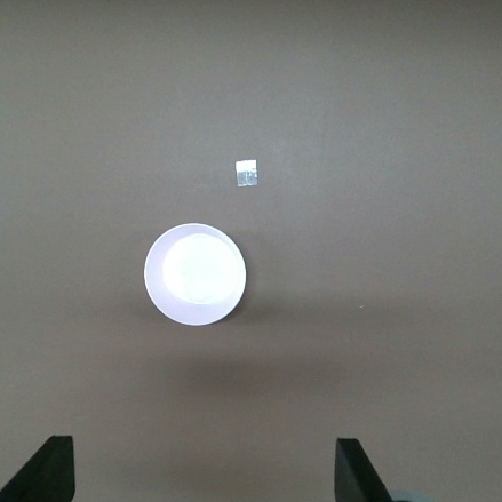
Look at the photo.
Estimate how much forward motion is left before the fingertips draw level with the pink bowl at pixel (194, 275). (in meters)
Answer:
0.398
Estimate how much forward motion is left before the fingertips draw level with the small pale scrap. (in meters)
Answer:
0.386
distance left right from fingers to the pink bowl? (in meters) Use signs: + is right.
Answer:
-0.040
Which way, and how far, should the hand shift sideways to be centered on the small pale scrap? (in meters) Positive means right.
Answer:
0.025
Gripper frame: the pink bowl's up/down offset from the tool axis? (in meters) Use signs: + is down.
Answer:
-0.033
